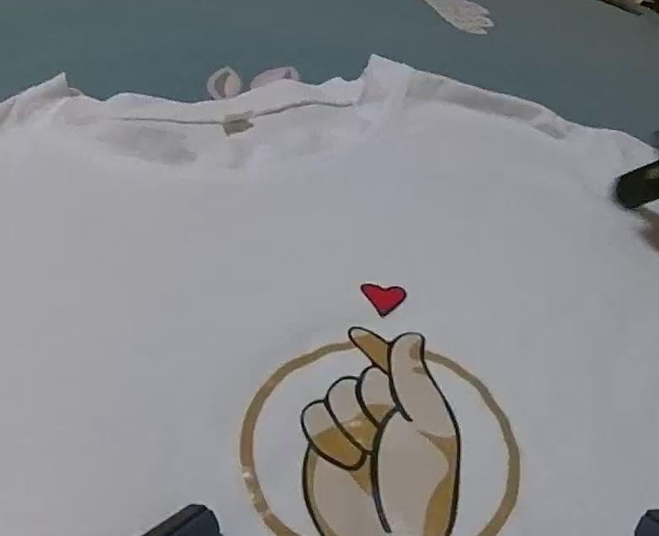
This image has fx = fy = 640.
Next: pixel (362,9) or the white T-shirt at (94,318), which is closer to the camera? white T-shirt at (94,318)
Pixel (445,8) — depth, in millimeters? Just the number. 532
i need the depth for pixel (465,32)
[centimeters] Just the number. 48.7
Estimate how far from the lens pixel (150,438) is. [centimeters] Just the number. 15.3
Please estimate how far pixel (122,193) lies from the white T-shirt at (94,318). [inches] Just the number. 2.6
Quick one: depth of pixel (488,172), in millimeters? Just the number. 289
